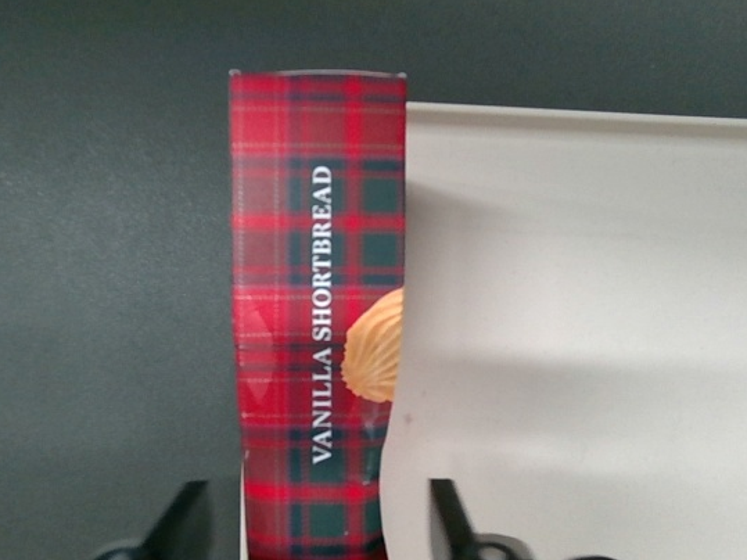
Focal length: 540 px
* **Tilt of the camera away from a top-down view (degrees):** 6
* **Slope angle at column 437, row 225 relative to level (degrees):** 0
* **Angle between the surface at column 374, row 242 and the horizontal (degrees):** 2
